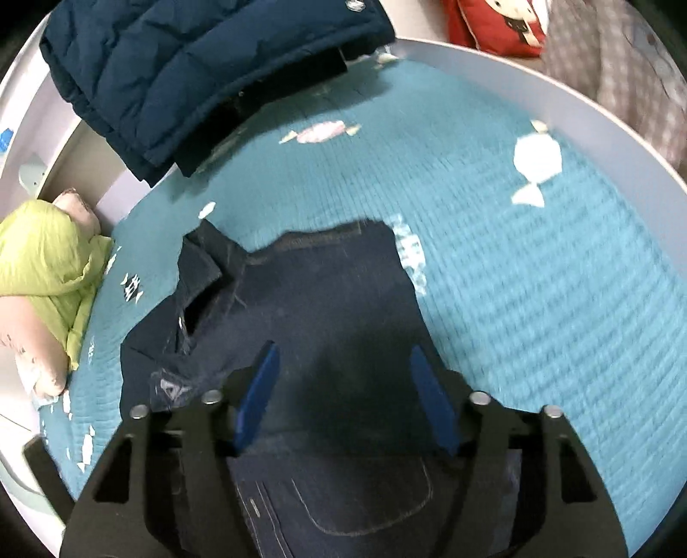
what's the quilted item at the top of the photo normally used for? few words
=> keeping warm when worn
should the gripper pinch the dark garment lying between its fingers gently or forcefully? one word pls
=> Gently
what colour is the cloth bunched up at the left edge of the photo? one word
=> Green
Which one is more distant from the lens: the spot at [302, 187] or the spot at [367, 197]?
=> spot at [302, 187]
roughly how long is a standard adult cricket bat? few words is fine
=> just under one metre
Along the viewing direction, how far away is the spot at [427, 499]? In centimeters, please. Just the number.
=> 13.0
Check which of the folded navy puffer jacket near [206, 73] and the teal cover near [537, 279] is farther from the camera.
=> folded navy puffer jacket
